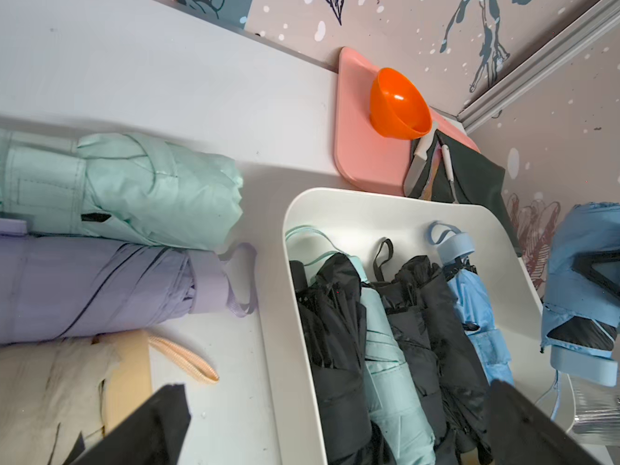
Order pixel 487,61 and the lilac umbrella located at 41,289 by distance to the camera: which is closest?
lilac umbrella located at 41,289
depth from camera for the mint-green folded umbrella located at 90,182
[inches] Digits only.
7.4
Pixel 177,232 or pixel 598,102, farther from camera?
pixel 598,102
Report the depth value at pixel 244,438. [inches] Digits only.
9.3
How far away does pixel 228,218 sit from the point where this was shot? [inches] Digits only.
8.7
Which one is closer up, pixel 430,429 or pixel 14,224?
pixel 14,224
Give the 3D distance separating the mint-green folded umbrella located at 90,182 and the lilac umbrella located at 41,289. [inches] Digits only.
2.3
